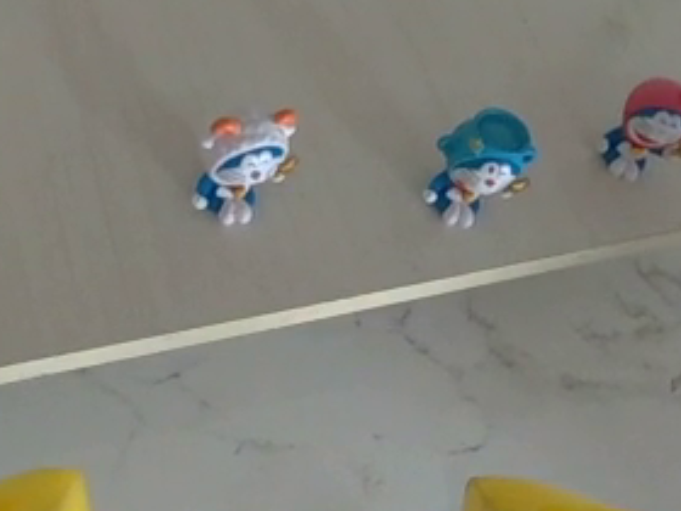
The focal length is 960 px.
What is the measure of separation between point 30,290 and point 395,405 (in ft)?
0.546

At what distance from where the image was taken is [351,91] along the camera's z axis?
0.398m

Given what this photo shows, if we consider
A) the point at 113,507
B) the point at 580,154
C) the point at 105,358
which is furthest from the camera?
the point at 580,154

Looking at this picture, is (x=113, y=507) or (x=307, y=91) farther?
(x=307, y=91)

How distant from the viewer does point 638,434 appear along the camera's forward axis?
44.0 cm

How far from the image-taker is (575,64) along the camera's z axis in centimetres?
44.7

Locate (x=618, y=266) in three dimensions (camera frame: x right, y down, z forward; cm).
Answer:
(13.8, 0.5, 48.4)

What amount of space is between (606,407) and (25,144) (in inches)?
10.94

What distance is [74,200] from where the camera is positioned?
0.333 meters

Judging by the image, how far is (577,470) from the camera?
421mm

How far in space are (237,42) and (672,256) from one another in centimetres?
25.3

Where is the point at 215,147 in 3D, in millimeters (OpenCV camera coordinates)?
(-42, -36, 316)

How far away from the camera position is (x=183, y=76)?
1.227 ft

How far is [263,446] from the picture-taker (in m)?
0.381

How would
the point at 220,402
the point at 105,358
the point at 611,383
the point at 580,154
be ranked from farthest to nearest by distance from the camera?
the point at 611,383
the point at 580,154
the point at 220,402
the point at 105,358

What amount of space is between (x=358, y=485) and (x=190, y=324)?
10.9cm

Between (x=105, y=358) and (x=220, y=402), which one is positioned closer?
(x=105, y=358)

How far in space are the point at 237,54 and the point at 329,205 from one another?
77 mm

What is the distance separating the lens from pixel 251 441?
381 mm

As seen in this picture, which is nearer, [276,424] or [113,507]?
[113,507]

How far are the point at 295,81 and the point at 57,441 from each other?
0.171 meters

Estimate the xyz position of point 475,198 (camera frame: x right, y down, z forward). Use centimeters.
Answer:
(5.2, -2.3, 37.7)

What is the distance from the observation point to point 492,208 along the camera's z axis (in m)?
0.390
